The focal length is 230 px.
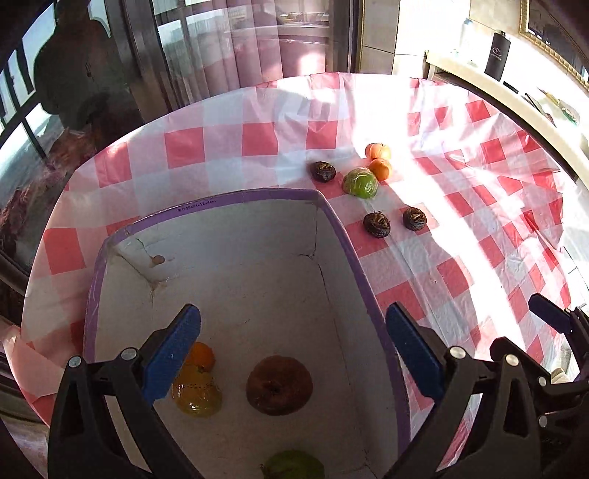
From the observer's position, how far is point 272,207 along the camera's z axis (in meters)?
0.224

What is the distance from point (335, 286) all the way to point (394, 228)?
0.154 m

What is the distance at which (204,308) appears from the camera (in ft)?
0.871

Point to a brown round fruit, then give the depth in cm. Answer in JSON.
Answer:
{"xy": [279, 384], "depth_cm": 17.3}

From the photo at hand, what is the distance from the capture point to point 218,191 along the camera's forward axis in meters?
0.330

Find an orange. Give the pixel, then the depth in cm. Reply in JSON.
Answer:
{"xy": [202, 356], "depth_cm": 20.8}

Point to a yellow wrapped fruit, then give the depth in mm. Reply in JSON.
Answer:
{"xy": [199, 398], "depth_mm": 173}

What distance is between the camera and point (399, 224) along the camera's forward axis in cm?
32.3

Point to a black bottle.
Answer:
(497, 55)

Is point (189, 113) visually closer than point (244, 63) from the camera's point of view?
Yes

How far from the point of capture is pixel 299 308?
0.864ft

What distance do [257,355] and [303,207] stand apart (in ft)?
0.560

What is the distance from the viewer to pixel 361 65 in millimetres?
478

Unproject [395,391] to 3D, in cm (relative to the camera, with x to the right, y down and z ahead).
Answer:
(6.9, 10.1, 11.9)

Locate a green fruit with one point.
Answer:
(294, 464)

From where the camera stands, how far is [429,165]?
402 mm

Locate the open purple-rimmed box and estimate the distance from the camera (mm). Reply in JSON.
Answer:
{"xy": [228, 197], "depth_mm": 208}

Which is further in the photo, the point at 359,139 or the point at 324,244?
the point at 359,139

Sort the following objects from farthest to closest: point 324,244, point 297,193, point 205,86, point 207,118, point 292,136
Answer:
point 205,86 > point 292,136 > point 207,118 > point 324,244 > point 297,193

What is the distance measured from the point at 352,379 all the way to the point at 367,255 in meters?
0.163

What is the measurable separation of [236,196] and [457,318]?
316 mm

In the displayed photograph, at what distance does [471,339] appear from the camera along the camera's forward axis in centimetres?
22.1

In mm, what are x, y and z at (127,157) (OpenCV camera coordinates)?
(-229, -118, 235)
